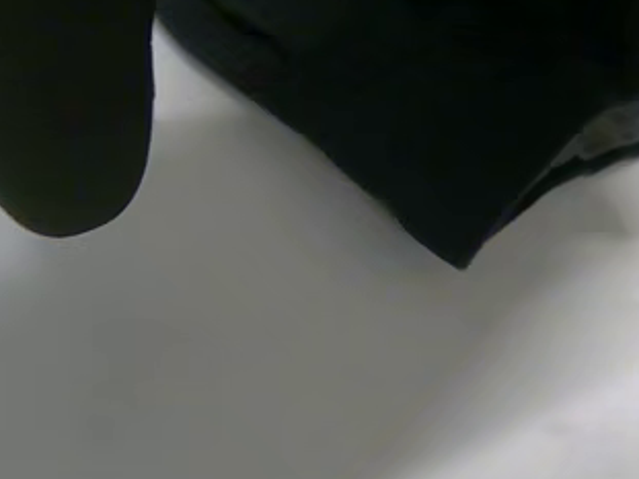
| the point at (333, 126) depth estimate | 157 mm |
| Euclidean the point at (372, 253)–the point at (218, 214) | 29 mm |
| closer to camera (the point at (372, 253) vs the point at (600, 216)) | the point at (372, 253) |
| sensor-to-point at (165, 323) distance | 130 mm |
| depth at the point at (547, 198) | 179 mm |
